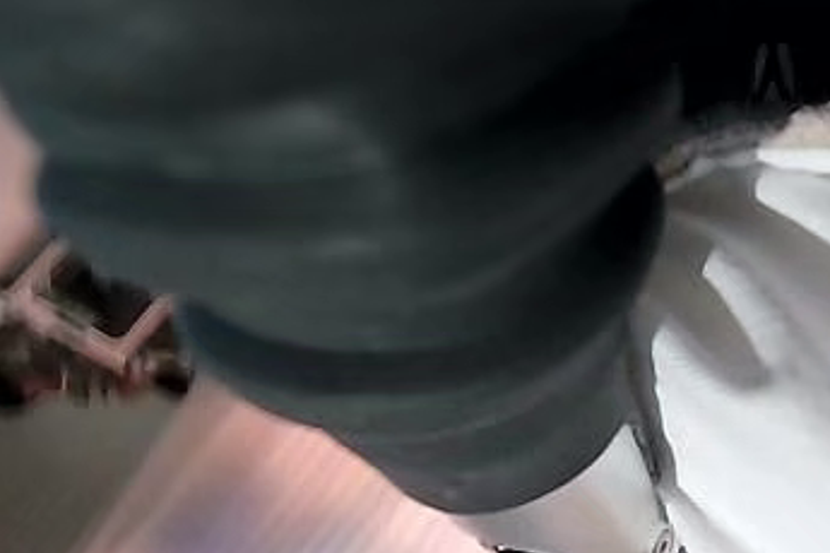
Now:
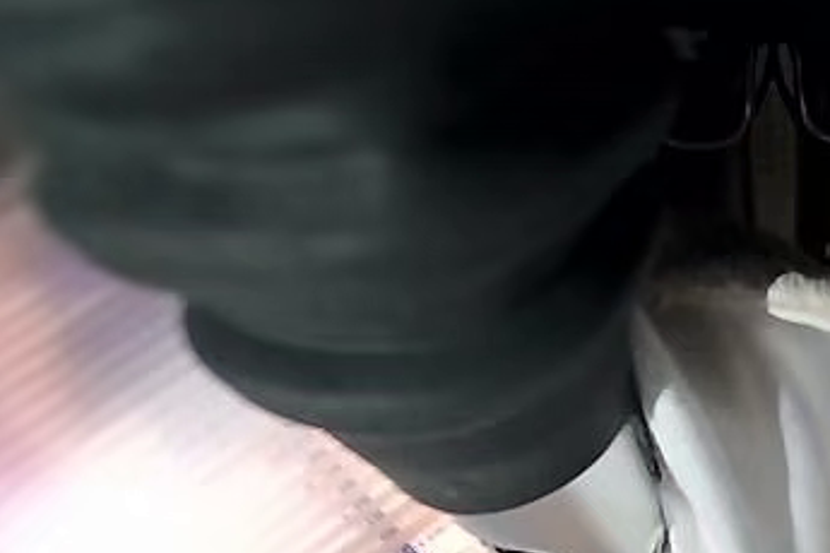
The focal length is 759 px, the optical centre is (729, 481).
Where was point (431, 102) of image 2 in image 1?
on the gripper
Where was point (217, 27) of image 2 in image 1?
on the gripper
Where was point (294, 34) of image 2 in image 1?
on the gripper
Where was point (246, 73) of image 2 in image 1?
on the gripper
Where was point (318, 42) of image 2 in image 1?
on the gripper
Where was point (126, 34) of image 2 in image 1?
on the gripper
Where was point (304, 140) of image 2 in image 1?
on the gripper
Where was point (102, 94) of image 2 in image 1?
on the gripper
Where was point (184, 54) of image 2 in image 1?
on the gripper
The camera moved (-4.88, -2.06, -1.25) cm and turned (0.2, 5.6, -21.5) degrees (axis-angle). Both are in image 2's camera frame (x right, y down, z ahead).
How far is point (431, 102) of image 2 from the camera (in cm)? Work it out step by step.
Match in image 1: it moves with the camera, so can't triangulate
Estimated depth ≈ 10.5 cm
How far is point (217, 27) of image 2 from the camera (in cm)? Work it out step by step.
Match in image 1: it moves with the camera, so can't triangulate
Estimated depth ≈ 8.9 cm
